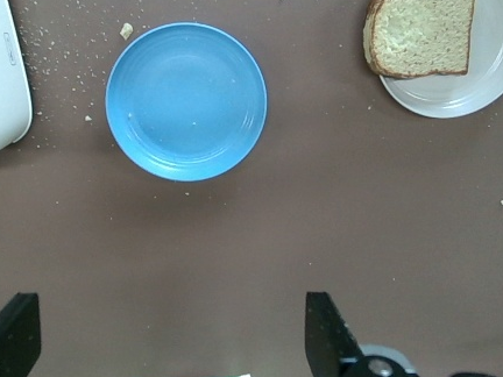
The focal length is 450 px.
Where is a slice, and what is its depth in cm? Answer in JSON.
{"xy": [417, 22], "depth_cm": 52.2}
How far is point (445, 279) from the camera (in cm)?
65.4
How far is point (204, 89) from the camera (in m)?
0.57
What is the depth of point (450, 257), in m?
0.65
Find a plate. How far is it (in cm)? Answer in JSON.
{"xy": [184, 89], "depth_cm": 57.0}
